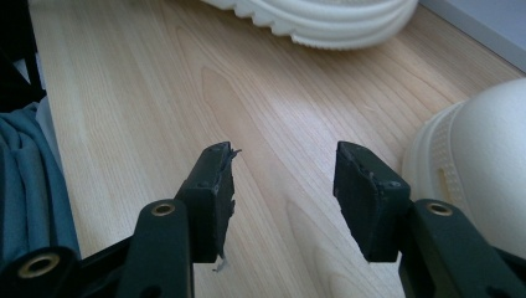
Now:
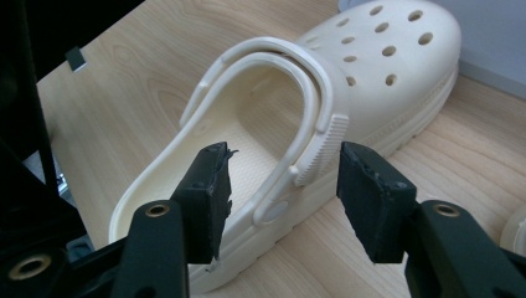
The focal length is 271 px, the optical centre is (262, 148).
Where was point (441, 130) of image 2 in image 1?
[396, 57]
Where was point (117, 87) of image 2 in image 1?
out of view
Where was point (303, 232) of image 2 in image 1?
[243, 117]
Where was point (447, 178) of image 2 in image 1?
[386, 95]
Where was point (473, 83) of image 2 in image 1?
[441, 23]
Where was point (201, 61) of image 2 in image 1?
out of view
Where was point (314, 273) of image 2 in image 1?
[242, 151]
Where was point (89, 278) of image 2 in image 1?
on the gripper
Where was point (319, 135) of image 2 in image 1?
out of view
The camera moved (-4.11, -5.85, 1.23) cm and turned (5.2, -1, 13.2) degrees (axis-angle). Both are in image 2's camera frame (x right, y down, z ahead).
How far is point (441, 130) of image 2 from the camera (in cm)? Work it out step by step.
Match in image 1: (396, 57)
Lens distortion: small
Without the rotation = (396, 57) rotated by (-5.2, 1, -13.2) degrees = (377, 55)
Shift in y = 55 - 130 = -75 px
Pixels from centre = 55 - 148 = -93 px
Depth = (focal length × move down - pixels from centre × move ahead) / shift = (271 × (-5.85) - (-93) × 1.23) / (-75) = (-1585.35 - (-114.39)) / (-75) = -1470.96 / (-75) = 19.6 cm
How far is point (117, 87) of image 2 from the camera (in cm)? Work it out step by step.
Match in image 1: out of view, so can't triangulate
Estimated depth ≈ 30.8 cm
